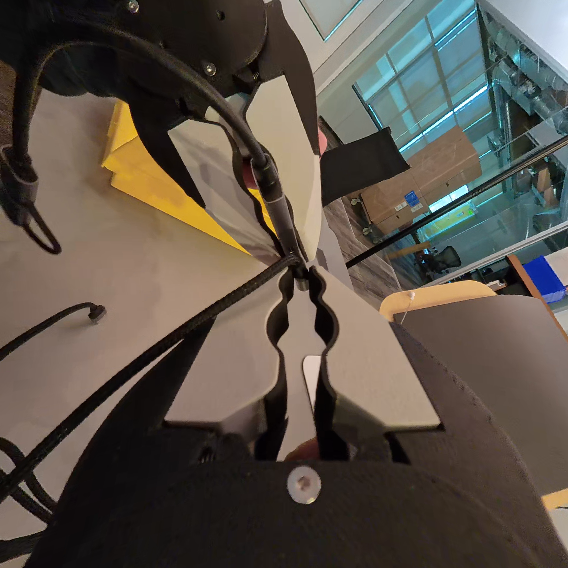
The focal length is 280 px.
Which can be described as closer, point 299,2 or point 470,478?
point 470,478

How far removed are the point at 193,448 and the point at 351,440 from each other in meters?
0.039

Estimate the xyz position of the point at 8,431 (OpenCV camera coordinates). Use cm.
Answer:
(-19.8, 10.8, 21.1)

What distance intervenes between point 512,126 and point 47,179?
643.4 cm

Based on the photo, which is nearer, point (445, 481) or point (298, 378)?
point (445, 481)

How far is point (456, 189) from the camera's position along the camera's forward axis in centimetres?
368.0

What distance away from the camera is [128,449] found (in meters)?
0.059

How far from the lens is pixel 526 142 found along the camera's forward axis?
3785 mm

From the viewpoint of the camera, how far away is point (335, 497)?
0.151ft

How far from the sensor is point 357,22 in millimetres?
4310

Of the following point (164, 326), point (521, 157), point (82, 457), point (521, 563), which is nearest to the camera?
point (521, 563)

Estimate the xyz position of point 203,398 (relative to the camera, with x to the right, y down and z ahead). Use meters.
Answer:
(-0.019, 0.029, 0.069)

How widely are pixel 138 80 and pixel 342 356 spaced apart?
6.26 inches

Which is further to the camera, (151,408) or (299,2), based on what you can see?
(299,2)

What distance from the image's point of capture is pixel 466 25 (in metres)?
4.292

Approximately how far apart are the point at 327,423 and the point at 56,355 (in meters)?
0.338

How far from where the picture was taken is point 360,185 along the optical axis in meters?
1.231

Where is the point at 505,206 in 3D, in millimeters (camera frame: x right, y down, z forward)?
(3868, -1332, 4595)

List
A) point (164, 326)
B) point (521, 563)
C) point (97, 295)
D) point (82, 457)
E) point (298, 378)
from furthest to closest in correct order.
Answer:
1. point (298, 378)
2. point (164, 326)
3. point (97, 295)
4. point (82, 457)
5. point (521, 563)

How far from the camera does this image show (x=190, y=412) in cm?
6.6

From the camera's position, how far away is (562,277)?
130.5 cm

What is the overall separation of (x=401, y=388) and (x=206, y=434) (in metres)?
0.049

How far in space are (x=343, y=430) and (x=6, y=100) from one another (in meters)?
1.581
